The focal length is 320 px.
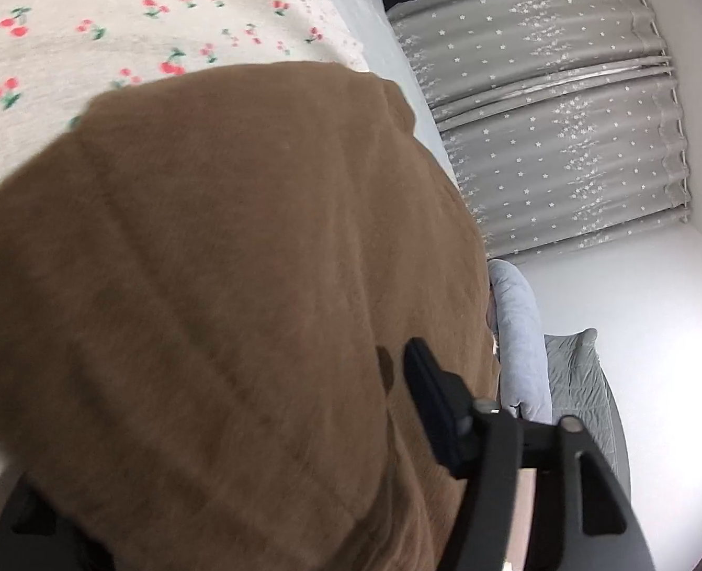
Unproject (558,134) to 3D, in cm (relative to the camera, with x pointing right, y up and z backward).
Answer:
(150.4, 101.6, -174.1)

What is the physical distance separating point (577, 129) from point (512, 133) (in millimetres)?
522

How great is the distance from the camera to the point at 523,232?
2257 millimetres

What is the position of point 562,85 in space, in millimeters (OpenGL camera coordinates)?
(1493, 1303, -1518)

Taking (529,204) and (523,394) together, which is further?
(529,204)

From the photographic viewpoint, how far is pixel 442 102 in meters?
1.91

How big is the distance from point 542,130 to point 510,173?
421 millimetres

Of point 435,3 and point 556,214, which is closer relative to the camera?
point 435,3

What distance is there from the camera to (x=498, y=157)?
79.17 inches

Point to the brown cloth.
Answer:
(227, 298)

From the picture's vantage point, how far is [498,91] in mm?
1725

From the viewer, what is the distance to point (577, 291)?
75.63 inches

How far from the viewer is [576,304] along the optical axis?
185.0cm

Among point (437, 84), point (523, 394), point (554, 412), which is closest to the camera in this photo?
point (523, 394)

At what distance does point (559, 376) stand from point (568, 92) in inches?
71.66

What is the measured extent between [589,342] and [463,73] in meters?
1.88

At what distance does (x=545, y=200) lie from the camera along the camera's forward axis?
2055 millimetres

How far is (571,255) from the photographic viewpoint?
220.6 cm
